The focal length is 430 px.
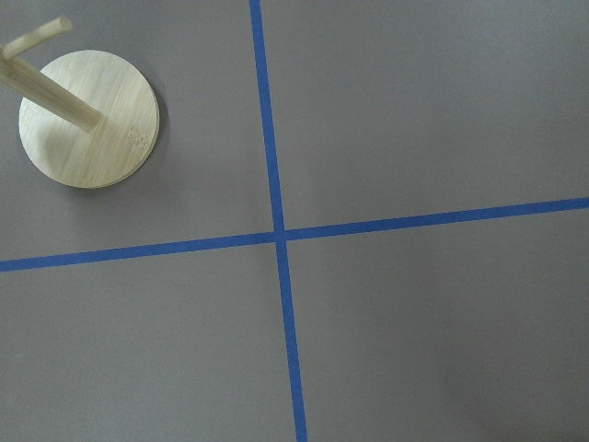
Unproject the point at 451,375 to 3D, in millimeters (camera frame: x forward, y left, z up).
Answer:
(393, -144, -139)

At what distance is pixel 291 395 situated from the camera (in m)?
0.391

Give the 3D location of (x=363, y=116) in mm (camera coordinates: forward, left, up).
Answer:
(403, -65, 101)

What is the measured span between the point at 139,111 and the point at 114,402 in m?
0.267

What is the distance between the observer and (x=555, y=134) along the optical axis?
0.402 m

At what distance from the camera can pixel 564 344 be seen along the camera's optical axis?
39.4 centimetres

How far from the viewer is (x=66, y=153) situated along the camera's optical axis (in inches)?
15.28

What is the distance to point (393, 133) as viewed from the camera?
40.2cm

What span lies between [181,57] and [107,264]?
206mm

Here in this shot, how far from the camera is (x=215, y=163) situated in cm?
40.1

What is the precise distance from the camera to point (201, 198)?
39.9 cm

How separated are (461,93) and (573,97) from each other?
107 mm

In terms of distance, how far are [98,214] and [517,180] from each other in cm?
39.3

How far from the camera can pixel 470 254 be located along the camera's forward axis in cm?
39.8

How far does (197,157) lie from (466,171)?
0.826 feet

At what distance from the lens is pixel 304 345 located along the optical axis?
393 mm

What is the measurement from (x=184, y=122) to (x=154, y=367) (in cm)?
22.9

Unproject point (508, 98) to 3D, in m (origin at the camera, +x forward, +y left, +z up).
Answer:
(0.404, -0.202, 0.118)
